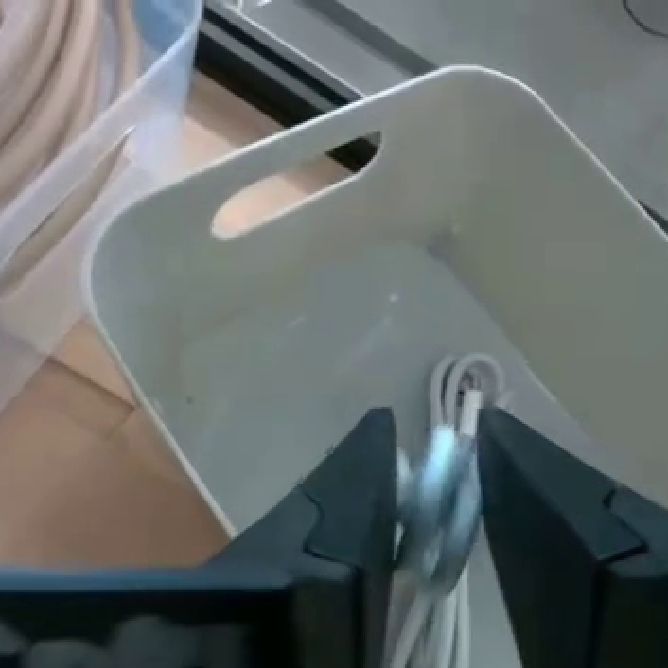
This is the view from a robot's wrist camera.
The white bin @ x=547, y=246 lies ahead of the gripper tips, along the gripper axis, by 4.3 inches.
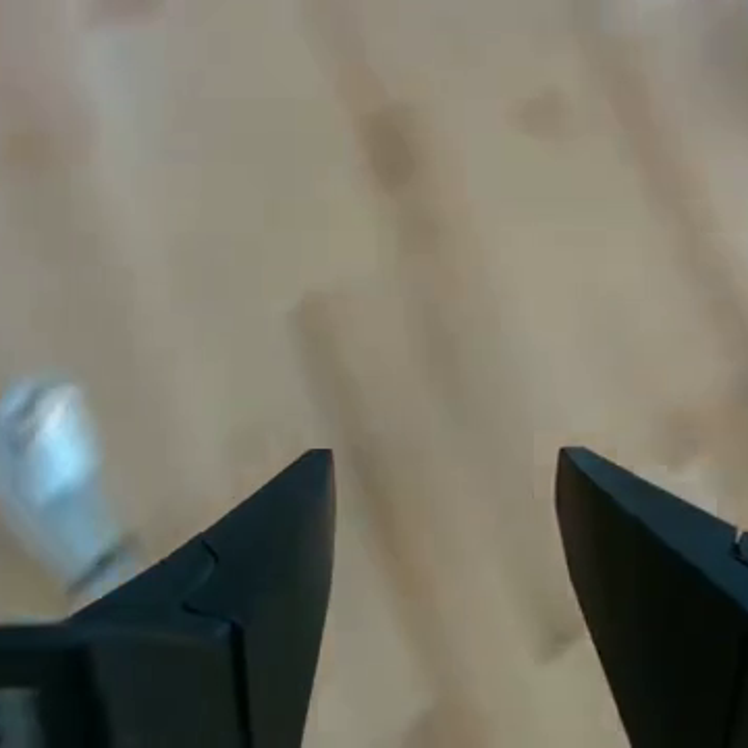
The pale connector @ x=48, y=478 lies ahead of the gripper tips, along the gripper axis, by 3.7 inches.
